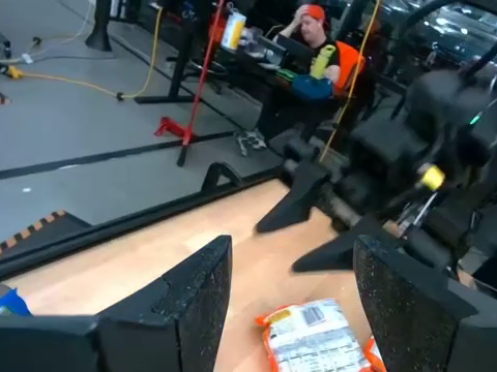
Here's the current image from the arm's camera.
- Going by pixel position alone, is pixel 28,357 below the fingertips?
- Yes.
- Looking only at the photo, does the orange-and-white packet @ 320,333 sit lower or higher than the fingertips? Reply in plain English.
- In the photo, the orange-and-white packet @ 320,333 appears lower than the fingertips.
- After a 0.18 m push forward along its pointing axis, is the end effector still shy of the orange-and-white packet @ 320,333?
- yes
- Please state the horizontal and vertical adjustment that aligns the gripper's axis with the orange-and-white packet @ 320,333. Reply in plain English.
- The alignment correction needed for the orange-and-white packet @ 320,333 in the end effector's frame is 0.063 m to the right and 0.255 m down.
